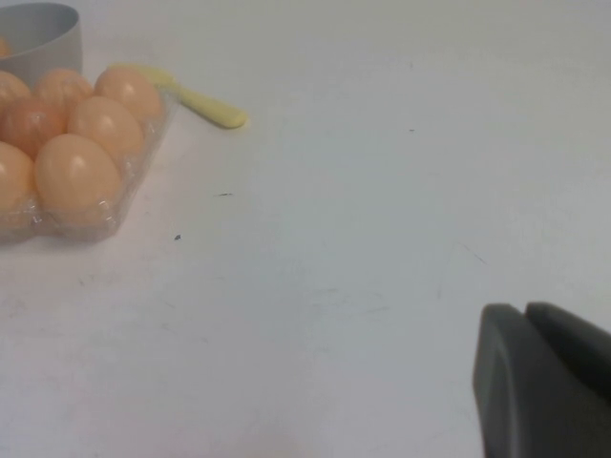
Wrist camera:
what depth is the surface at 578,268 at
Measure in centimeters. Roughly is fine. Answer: That's 28 cm.
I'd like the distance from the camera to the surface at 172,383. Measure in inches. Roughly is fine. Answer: Roughly 10 in from the viewpoint.
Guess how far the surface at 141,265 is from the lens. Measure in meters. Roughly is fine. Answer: The camera is 0.32 m from the surface at 141,265.
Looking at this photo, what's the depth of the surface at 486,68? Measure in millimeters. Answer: It's 462 mm away.
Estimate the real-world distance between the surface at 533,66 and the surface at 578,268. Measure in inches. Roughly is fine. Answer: Straight line: 9 in.
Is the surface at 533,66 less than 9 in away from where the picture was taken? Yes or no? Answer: no
